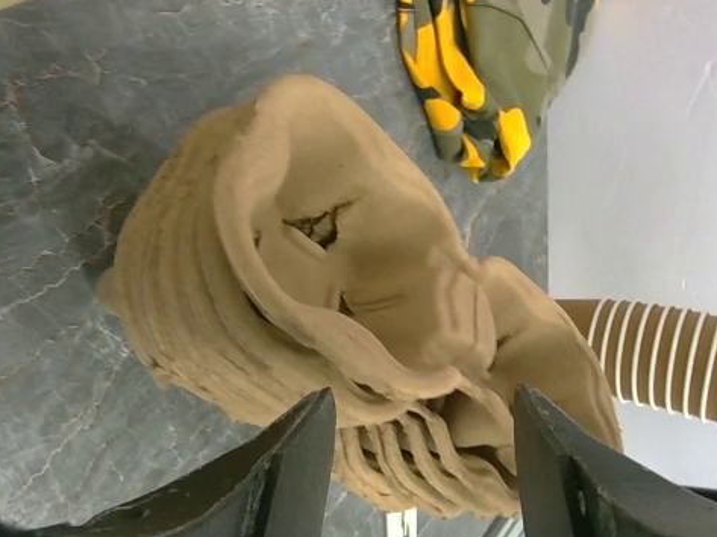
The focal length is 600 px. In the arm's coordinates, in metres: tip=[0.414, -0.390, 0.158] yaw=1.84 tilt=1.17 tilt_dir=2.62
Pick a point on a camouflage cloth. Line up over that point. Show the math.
Camouflage cloth: at (491, 32)
Spot straight below the gripper: (252, 373)
Error right in the picture ≈ 0.268 m
Error up in the picture ≈ 0.172 m
Picture right, in the arm's axes = (cos(yaw), sin(yaw)) = (cos(1.84), sin(1.84)) = (-0.266, 0.964)
Picture up, in the arm's axes = (-sin(yaw), cos(yaw)) = (-0.964, -0.266)
Move = error right × picture right + error up × picture up = 0.268 × (-0.266, 0.964) + 0.172 × (-0.964, -0.266) = (-0.237, 0.213) m
New position = tip + move = (0.414, -0.390) + (-0.237, 0.213) = (0.177, -0.177) m
Length of the move = √((-0.237)² + 0.213²) = 0.319 m
Lined up before the move (within 0.02 m)? 0.319 ≥ 0.02, so no
